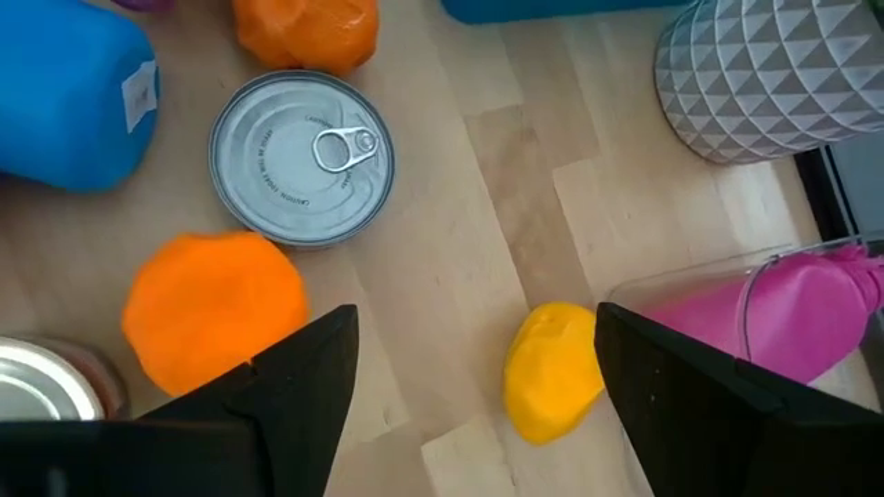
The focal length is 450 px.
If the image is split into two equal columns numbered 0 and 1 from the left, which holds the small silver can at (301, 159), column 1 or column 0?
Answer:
column 0
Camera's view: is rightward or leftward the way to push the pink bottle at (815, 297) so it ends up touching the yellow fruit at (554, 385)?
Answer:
leftward
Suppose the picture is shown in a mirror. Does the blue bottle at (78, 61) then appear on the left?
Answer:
no
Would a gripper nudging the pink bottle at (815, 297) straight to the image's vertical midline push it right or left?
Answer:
left
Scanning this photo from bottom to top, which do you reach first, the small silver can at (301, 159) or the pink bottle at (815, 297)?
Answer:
the pink bottle
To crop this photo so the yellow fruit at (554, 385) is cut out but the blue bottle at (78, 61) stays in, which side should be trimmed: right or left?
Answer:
right
